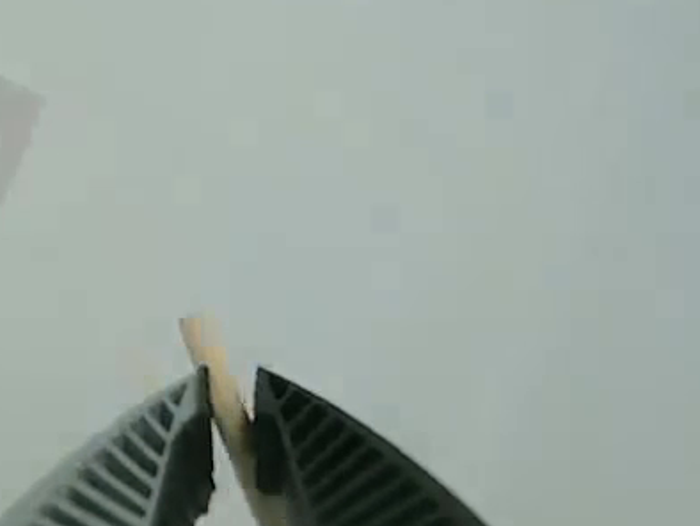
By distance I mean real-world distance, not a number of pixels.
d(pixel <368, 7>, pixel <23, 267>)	20.5 cm
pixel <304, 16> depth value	38.2 cm
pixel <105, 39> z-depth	33.9 cm
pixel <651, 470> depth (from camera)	50.6 cm
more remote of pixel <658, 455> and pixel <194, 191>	pixel <658, 455>
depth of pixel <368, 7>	39.5 cm
